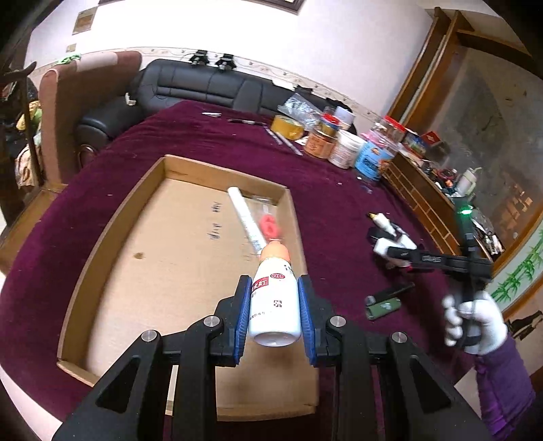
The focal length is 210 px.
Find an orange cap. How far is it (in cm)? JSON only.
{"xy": [274, 248], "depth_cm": 13.8}
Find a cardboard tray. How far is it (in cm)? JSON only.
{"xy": [174, 251], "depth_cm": 21.2}
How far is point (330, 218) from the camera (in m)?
0.381
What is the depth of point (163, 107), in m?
1.122
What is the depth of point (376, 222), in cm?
43.2
